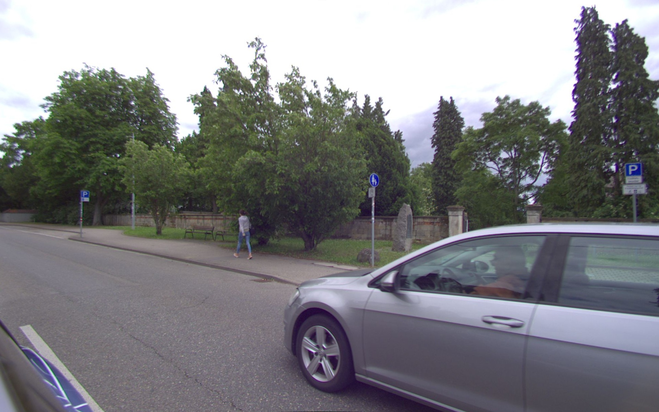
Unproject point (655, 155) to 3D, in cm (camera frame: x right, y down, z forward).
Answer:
(2469, -362, 2556)

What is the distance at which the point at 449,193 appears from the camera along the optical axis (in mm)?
52024

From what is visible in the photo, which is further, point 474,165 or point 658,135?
point 474,165

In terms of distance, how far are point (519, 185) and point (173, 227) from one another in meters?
37.3

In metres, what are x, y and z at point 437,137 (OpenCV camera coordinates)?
(17.47, -10.10, 52.94)

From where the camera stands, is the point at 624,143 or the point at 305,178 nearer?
the point at 305,178

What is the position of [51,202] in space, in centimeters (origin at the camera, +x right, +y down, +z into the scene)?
(-3408, -33, 4279)

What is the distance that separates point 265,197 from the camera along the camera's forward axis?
493 inches

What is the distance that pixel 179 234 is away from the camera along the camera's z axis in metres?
29.2

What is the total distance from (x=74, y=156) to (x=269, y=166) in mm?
32128

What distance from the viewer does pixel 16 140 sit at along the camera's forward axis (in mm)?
53631

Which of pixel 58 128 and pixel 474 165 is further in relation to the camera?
pixel 474 165

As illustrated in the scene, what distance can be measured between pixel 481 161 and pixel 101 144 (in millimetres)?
43361

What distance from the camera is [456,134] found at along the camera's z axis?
175 feet

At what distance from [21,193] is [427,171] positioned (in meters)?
64.1

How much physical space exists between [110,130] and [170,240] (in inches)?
1022

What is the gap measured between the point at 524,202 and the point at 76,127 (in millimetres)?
48152

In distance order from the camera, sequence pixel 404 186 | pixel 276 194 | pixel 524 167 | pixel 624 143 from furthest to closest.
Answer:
pixel 524 167
pixel 624 143
pixel 404 186
pixel 276 194

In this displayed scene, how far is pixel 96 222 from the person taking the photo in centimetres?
3838

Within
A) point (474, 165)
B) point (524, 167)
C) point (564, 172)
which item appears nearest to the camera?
point (564, 172)

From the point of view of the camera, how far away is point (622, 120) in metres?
26.6

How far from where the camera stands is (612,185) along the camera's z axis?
2687cm

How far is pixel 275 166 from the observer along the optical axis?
1060 cm
